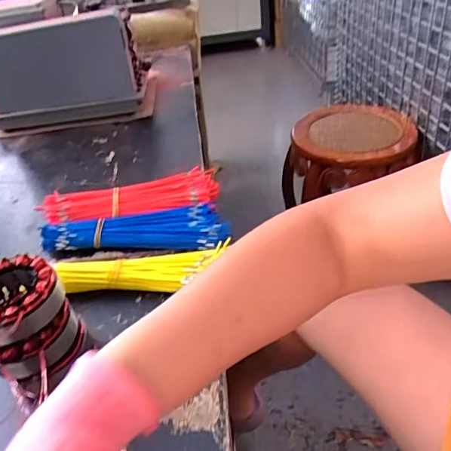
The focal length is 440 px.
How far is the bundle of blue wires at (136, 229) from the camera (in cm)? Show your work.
Opposite edges: (42, 247), (228, 223)
Physical size ≈ 26.1 cm
Size in pixels = √((228 − 42)² + (247 − 223)²) = 188 px
Distance = focal length × physical size / size in pixels = 440 × 26.1 / 188 = 61.1 cm
